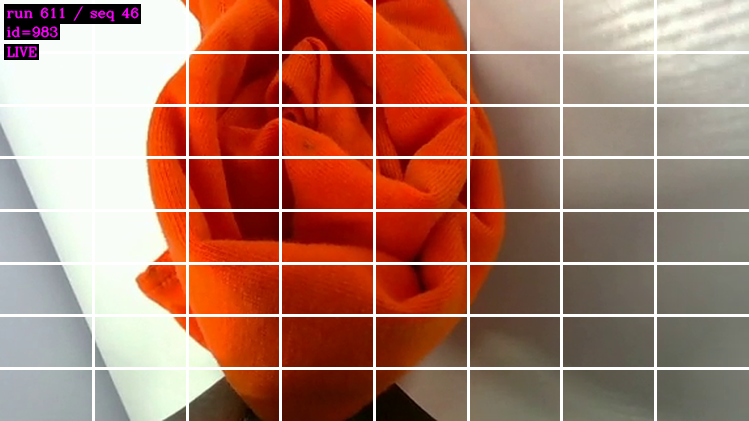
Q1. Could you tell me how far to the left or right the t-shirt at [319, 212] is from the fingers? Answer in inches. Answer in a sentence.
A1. Measured left/right from the fingertips, the t-shirt at [319, 212] sits 0.1 inches right.

